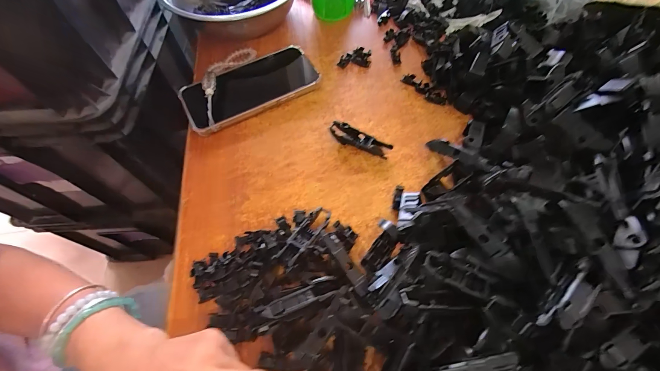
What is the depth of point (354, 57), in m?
0.41
